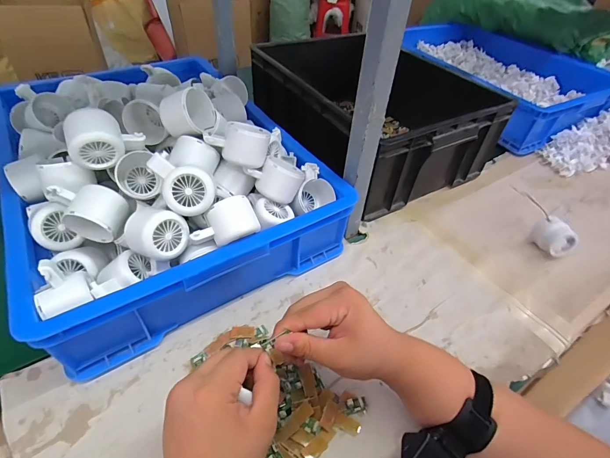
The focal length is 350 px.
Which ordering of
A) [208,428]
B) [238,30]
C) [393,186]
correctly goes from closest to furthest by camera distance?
[208,428] → [393,186] → [238,30]

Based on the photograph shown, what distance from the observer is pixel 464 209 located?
26.53 inches

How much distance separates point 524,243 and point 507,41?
87.4 centimetres

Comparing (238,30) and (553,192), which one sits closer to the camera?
(553,192)

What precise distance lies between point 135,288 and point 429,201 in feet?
1.803

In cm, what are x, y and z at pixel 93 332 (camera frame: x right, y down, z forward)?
(-23.5, 11.5, 38.7)

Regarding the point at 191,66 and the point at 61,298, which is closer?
the point at 61,298

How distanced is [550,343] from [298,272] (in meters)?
0.363

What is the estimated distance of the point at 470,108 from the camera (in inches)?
28.70

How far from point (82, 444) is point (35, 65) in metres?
2.587

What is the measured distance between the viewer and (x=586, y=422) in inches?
28.81

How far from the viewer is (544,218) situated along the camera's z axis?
59.8 centimetres

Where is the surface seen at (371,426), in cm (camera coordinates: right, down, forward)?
(7.6, 22.4, 39.5)

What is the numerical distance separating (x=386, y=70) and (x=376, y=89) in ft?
0.075

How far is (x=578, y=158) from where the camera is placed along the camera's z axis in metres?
0.824

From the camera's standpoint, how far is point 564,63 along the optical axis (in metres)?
1.042

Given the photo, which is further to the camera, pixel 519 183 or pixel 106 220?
pixel 519 183

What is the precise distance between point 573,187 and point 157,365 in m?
0.896

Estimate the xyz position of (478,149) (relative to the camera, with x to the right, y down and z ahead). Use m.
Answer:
(0.343, -0.158, 0.690)

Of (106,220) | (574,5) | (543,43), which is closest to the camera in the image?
(106,220)

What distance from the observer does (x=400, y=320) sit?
495 millimetres

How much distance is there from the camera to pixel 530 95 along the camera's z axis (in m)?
1.041

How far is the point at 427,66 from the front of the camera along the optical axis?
2.522ft
